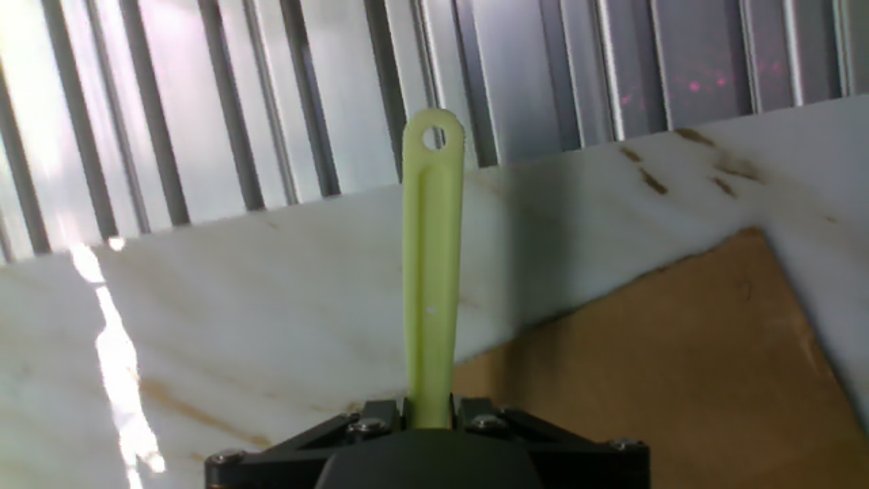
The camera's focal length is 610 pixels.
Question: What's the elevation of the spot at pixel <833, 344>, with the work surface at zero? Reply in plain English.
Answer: The spot at pixel <833, 344> is 0.0 centimetres above the work surface.

